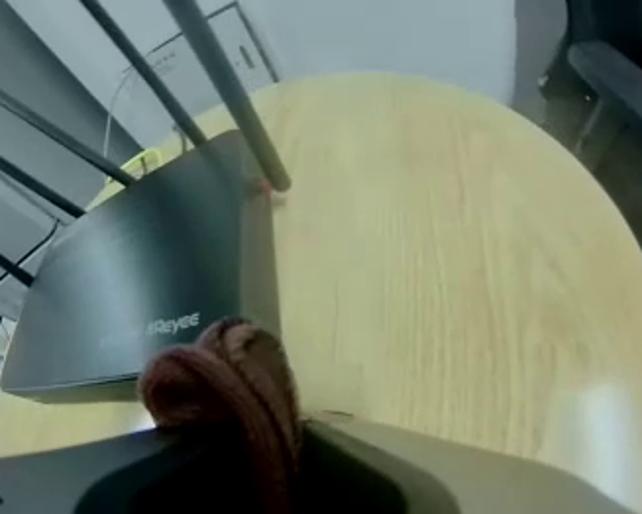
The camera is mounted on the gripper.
Work out which of the bunched dark red cloth at <228, 399> and pixel <417, 22> is closer to the camera.
the bunched dark red cloth at <228, 399>
Determine the distance from the bunched dark red cloth at <228, 399> to pixel <417, 51>. Report lengths in centimetres.
66 centimeters
Estimate how far from the lens pixel <362, 24> is. Report lengths in centimetres.
47 centimeters
